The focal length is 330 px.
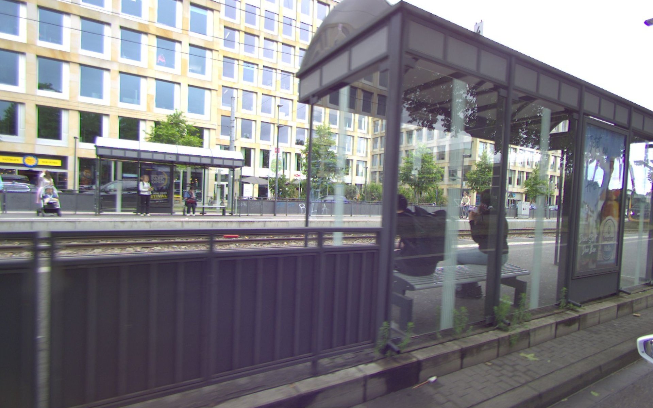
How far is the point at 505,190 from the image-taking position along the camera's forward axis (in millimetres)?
3212

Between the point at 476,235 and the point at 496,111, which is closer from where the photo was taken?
the point at 496,111

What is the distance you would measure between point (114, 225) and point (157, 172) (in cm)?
484

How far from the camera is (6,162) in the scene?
85.4 ft

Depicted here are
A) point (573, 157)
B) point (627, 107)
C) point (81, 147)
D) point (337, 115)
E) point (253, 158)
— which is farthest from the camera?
point (253, 158)

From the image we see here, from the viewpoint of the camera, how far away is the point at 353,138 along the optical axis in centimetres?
5478

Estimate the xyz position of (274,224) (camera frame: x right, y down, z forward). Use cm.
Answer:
(-217, 71, 1342)

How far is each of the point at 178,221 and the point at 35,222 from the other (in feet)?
12.4

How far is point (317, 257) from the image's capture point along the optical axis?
5857 mm

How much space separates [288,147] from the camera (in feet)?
161

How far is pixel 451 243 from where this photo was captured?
2.91m

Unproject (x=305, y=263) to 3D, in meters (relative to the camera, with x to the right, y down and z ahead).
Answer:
(-0.38, 0.89, 5.42)

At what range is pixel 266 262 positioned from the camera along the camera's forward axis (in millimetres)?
5287

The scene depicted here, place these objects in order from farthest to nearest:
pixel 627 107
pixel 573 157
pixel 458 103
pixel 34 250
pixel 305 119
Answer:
pixel 34 250 > pixel 627 107 > pixel 573 157 > pixel 305 119 > pixel 458 103

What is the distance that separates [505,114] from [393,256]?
176cm

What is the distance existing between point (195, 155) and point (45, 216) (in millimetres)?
5383

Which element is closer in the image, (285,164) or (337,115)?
(337,115)

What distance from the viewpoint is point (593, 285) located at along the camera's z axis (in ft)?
14.4

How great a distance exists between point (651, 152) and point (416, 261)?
5102 millimetres

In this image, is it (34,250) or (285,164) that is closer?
(34,250)

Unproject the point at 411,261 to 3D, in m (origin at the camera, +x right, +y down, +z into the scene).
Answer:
(0.76, 0.48, 3.08)

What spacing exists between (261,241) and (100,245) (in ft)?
13.9

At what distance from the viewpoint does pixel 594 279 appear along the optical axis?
16.1 ft
